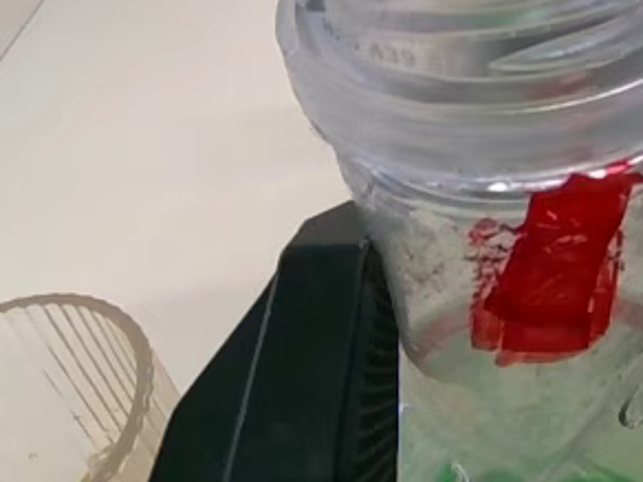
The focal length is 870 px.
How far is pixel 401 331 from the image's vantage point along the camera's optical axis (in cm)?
8.4

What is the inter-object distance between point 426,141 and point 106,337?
0.510 feet

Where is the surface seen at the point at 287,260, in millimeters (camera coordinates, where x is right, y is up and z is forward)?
(-3, -2, 78)

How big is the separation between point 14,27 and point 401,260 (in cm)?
53.8

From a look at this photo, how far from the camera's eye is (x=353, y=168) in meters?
0.071

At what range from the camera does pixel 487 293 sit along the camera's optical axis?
2.85 inches

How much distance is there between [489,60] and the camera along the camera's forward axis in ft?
0.191

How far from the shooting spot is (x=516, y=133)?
61mm

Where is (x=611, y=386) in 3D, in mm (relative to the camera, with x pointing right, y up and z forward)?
(28, -14, 83)

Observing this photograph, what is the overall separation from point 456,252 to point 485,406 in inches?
0.86

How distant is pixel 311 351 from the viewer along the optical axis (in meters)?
0.069

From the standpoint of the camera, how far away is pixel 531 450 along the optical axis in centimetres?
9.1

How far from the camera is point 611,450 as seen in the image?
9.1 centimetres

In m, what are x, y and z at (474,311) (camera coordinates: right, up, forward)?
(0.013, -0.006, 0.075)

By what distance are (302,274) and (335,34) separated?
22 mm

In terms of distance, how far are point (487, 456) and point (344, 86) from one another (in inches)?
1.86

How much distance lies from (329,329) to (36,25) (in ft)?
1.743

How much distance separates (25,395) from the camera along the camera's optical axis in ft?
0.702
